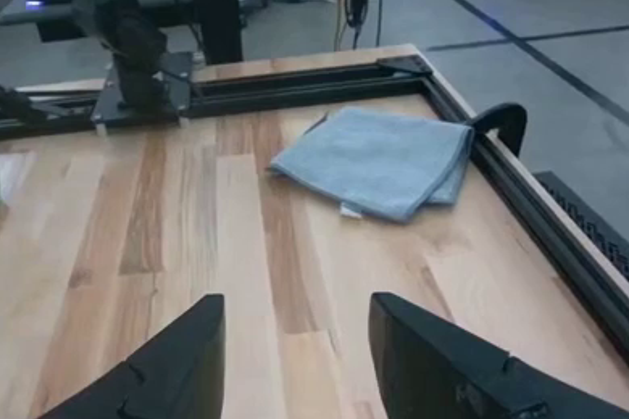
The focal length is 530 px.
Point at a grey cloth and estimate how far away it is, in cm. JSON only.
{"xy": [379, 160], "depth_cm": 53.9}
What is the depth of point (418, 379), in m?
0.08
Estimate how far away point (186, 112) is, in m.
0.67
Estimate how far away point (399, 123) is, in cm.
58.1
